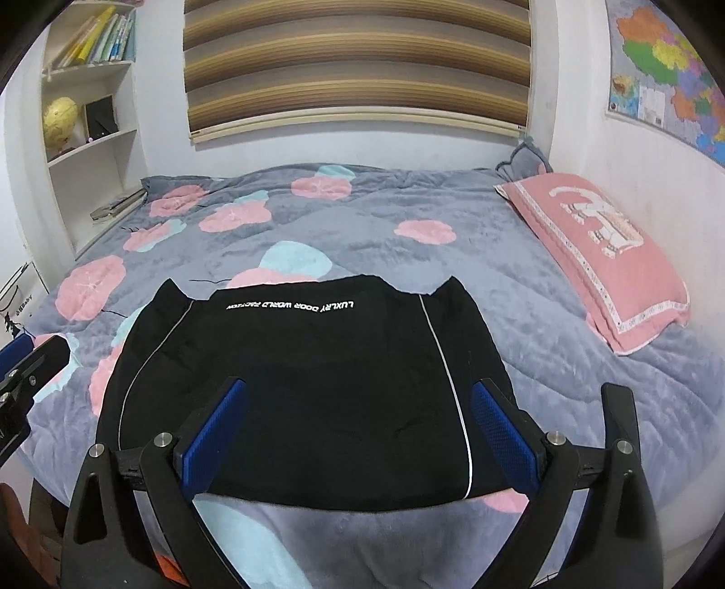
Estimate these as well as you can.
Query: Can you see whether the point at (238, 76) or the point at (256, 391) is farther from the camera?
Result: The point at (238, 76)
Query: Can you see whether the point at (227, 398) or the point at (475, 454) is farther from the camera?
Result: The point at (475, 454)
Query: Can you see whether the point at (217, 334) or the point at (383, 223) is farther from the camera?
Result: The point at (383, 223)
Query: Find the distance between the point at (465, 221) and the camera. Roughly is fine. Spell it out.
Result: Seven hundred fifteen millimetres
